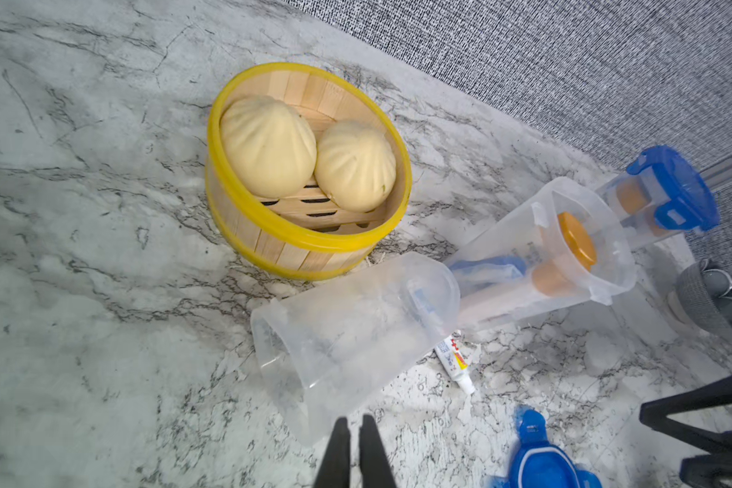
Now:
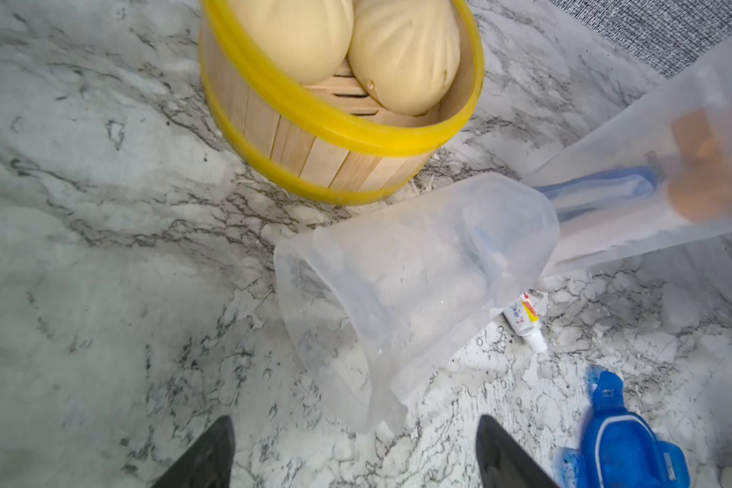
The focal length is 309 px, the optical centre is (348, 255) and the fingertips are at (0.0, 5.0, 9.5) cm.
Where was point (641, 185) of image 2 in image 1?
[514, 271]
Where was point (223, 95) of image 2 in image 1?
[221, 209]
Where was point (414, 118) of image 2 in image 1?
[364, 214]
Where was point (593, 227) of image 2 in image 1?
[494, 297]
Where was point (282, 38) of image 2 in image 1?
[264, 174]
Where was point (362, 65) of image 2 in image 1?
[323, 181]
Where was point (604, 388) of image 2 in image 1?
[529, 424]
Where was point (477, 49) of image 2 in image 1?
[407, 168]
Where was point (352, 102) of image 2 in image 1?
[317, 206]
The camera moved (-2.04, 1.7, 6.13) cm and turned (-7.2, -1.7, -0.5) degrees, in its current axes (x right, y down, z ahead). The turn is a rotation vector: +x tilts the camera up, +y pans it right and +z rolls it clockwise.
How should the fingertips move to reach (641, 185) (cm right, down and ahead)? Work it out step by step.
In image 1: (514, 271)
Lens distortion: small
Corrected for the turn = (514, 271) rotated by (7.2, 1.7, 0.5) degrees = (526, 234)
Shift in x = 526 − 641 = -115 px
Pixels from centre = 526 − 348 = 178 px
Depth = (focal length × move right − pixels from centre × move ahead) ÷ shift = (309 × (-2.04) − 178 × 6.13) ÷ (-115) = (-630.36 − 1091.14) ÷ (-115) = -1721.5 ÷ (-115) = 15.0 cm
Right of the camera ≈ 14.3 cm
Down from the camera ≈ -3.2 cm
Offset = (right, down, depth) − fingertips = (14.3, -3.2, 15.0) − (0.0, 5.0, 9.5) = (14.3, -8.2, 5.5) cm
Would closing now pinch that exact spot? no
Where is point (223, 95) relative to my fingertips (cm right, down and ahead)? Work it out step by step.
In image 1: (221, 209)
Lens distortion: small
Corrected for the turn = (221, 209) rotated by (7.2, 1.7, 0.5) degrees = (229, 168)
Shift in y = 168 − 95 = 73 px
Pixels from centre = 168 − 255 = -87 px
Depth = (focal length × move down − pixels from centre × move ahead) ÷ shift = (309 × 1.7 − (-87) × 6.13) ÷ 73 = (525.3 − (-533.31)) ÷ 73 = 1058.61 ÷ 73 = 14.5 cm
Right of the camera ≈ -5.9 cm
Down from the camera ≈ -7.1 cm
Offset = (right, down, depth) − fingertips = (-5.9, -7.1, 14.5) − (0.0, 5.0, 9.5) = (-5.9, -12.1, 5.0) cm
Would closing now pinch that exact spot? no
